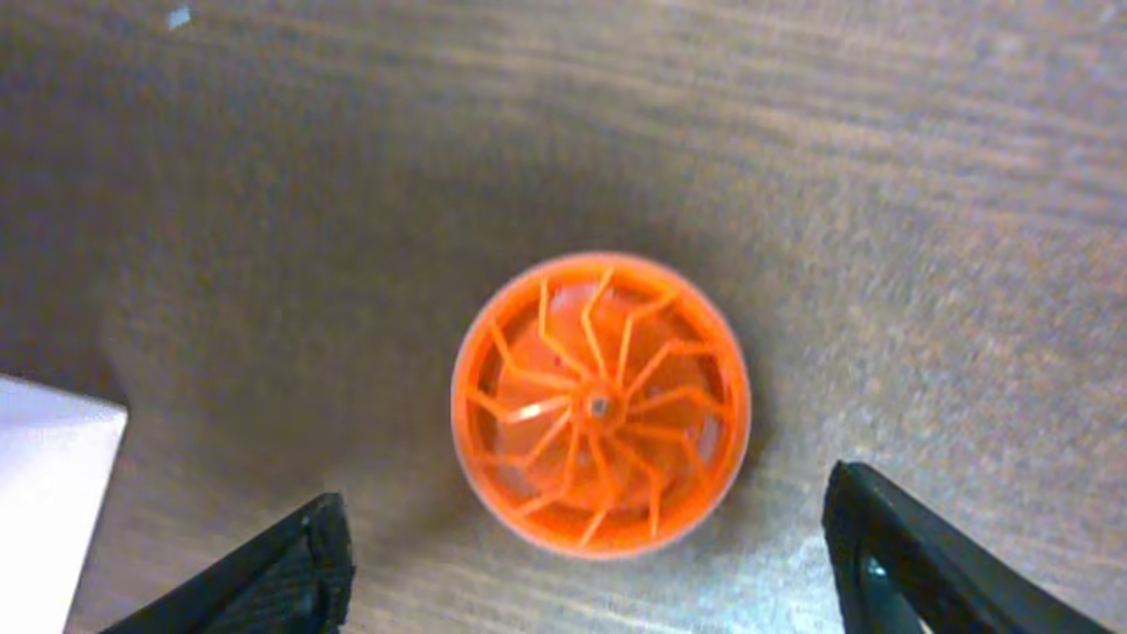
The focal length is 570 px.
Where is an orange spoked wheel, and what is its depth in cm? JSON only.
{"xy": [601, 398], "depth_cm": 9.2}
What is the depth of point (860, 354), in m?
0.118
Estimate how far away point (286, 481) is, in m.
0.123
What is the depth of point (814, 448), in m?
0.117
